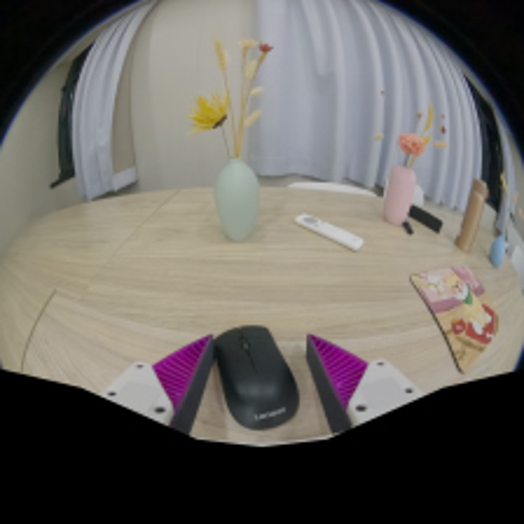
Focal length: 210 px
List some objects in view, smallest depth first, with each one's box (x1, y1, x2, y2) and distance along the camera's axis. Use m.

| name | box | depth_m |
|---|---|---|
| yellow flower | [189, 94, 229, 136] | 0.217 |
| pink flower | [398, 133, 426, 157] | 0.271 |
| light green vase | [215, 159, 260, 241] | 0.280 |
| white remote control | [295, 215, 363, 250] | 0.359 |
| pink vase | [384, 166, 416, 225] | 0.379 |

